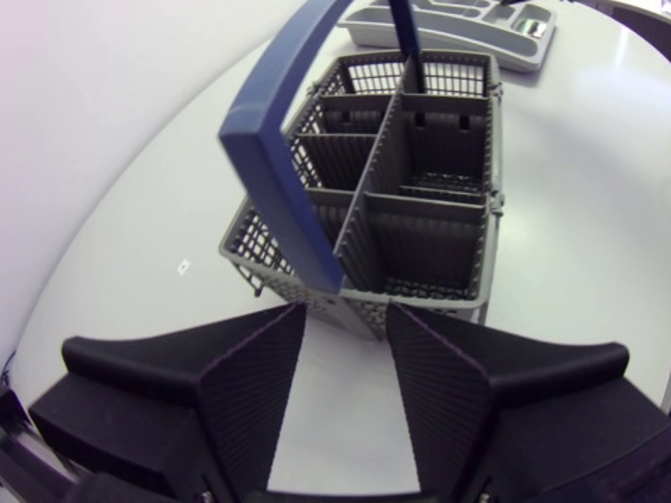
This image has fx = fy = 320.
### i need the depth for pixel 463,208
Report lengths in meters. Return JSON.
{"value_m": 0.161}

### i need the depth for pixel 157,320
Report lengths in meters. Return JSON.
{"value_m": 0.327}

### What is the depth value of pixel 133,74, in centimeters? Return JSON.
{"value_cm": 47.4}

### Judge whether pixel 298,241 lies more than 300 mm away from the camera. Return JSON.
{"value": false}

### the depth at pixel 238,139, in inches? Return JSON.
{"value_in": 3.2}

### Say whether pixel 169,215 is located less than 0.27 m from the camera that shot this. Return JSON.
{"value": false}

